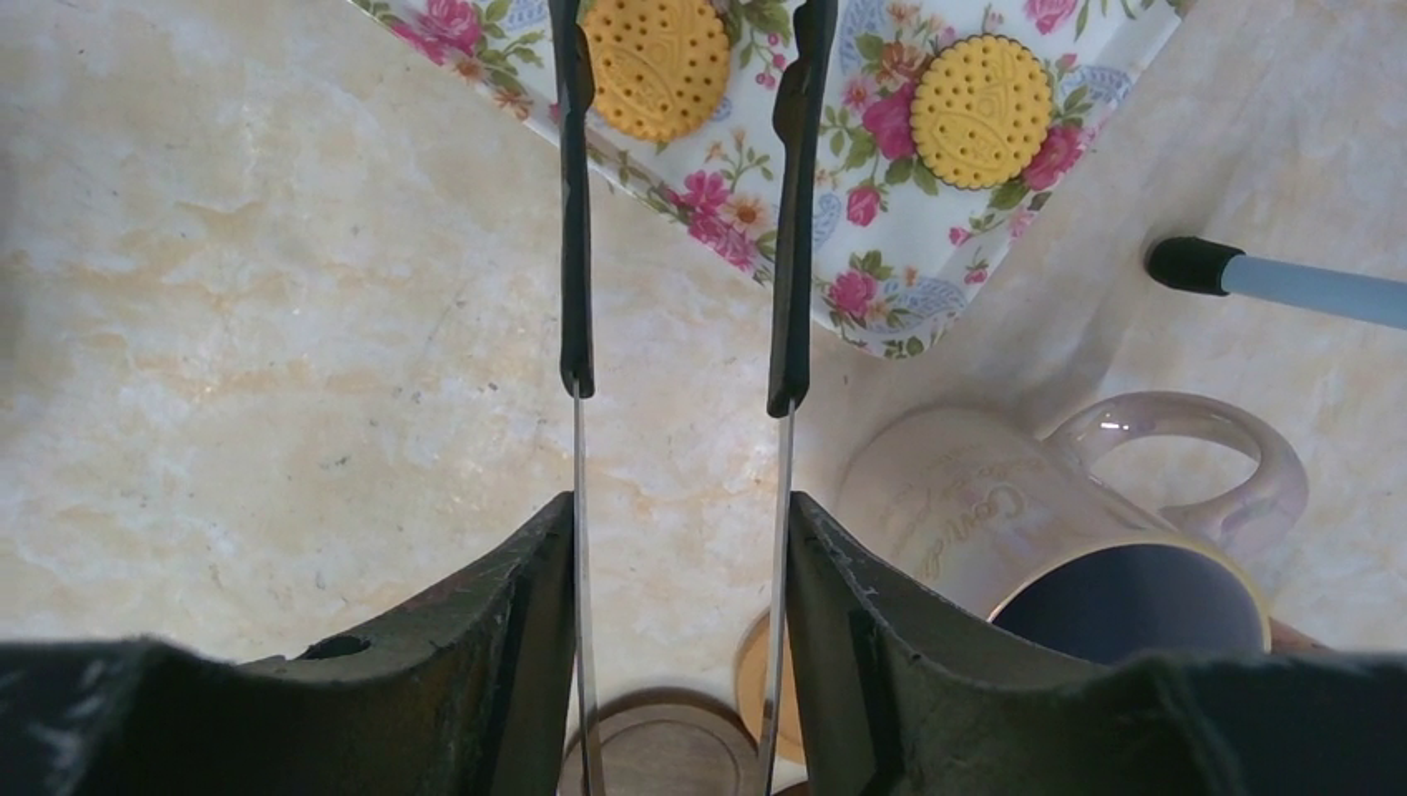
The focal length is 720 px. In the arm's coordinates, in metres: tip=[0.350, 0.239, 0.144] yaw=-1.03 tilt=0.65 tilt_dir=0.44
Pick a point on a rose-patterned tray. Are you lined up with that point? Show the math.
Rose-patterned tray: pixel (916, 236)
Spot straight below the gripper: (665, 383)
Gap right in the picture ≈ 0.091 m
Gap up in the picture ≈ 0.055 m
Picture right, in the arm's axes = (cos(yaw), sin(yaw)) = (cos(-1.03), sin(-1.03)) = (0.515, -0.857)
Picture up, in the arm's axes = (-sin(yaw), cos(yaw)) = (0.857, 0.515)
Move = gap right × picture right + gap up × picture up = 0.091 × (0.515, -0.857) + 0.055 × (0.857, 0.515) = (0.094, -0.050) m
New position = tip + move = (0.350, 0.239) + (0.094, -0.050) = (0.444, 0.189) m
Length of the move = √(0.094² + (-0.050)²) = 0.106 m
Lined up (within 0.02 m)? 0.106 ≥ 0.02, so no
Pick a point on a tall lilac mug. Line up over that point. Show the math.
Tall lilac mug: pixel (974, 504)
Spot straight below the gripper: (665, 383)
Gap right in the picture ≈ 0.086 m
Gap up in the picture ≈ -0.020 m
Picture right, in the arm's axes = (cos(yaw), sin(yaw)) = (cos(-1.03), sin(-1.03)) = (0.515, -0.857)
Picture up, in the arm's axes = (-sin(yaw), cos(yaw)) = (0.857, 0.515)
Move = gap right × picture right + gap up × picture up = 0.086 × (0.515, -0.857) + (-0.020) × (0.857, 0.515) = (0.027, -0.084) m
New position = tip + move = (0.350, 0.239) + (0.027, -0.084) = (0.377, 0.155) m
Length of the move = √(0.027² + (-0.084)²) = 0.088 m
Lined up before the move (within 0.02 m)? 0.088 ≥ 0.02, so no
